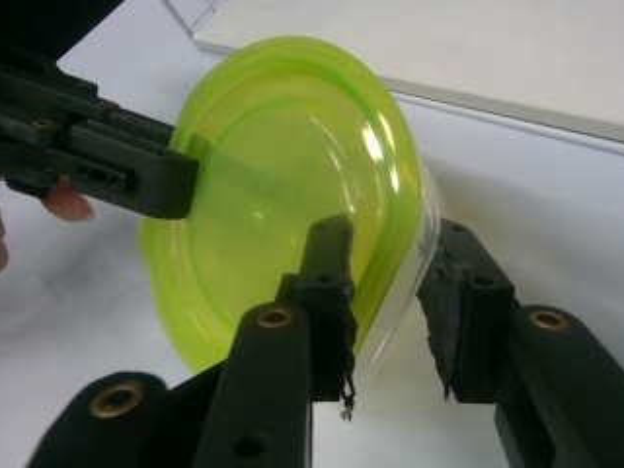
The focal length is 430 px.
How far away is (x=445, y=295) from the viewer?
85 mm

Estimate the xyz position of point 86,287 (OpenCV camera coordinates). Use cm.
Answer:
(-12.8, 3.1, 25.1)

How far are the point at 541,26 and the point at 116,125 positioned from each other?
190 millimetres

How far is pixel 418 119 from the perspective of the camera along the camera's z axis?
0.211 m

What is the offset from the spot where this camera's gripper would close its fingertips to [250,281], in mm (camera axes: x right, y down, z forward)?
(-36, 8, 18)

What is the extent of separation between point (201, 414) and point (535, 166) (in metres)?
0.161

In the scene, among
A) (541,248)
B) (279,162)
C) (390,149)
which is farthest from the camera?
(541,248)

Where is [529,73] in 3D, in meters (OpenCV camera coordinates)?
(0.095, -0.070, 0.178)

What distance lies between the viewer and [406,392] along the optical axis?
14.7 centimetres

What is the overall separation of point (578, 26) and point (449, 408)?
0.566 feet

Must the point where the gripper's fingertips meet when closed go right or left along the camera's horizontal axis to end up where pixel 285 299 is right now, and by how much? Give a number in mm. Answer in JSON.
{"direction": "left", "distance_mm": 23}

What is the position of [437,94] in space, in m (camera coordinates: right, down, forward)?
(0.061, -0.068, 0.202)

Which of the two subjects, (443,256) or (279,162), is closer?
(443,256)

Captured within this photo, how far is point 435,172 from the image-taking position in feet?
0.623

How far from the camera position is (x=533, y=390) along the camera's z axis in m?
0.059

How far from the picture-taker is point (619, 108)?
0.151m

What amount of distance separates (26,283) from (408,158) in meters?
0.273

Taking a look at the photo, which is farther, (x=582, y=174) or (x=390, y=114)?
(x=582, y=174)

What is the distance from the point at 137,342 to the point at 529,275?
18.0 cm

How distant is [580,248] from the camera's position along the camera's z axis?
0.477 ft

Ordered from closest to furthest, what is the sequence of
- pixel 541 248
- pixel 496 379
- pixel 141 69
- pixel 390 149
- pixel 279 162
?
pixel 496 379, pixel 390 149, pixel 279 162, pixel 541 248, pixel 141 69

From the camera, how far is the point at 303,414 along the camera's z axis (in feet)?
0.171

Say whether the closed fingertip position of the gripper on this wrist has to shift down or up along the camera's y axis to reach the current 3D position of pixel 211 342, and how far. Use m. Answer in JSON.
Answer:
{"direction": "down", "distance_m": 0.028}

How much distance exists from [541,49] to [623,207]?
8.2cm

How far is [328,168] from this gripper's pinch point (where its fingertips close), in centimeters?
2.9

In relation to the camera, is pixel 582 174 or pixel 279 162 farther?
pixel 582 174

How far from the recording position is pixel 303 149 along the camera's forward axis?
4.94 inches
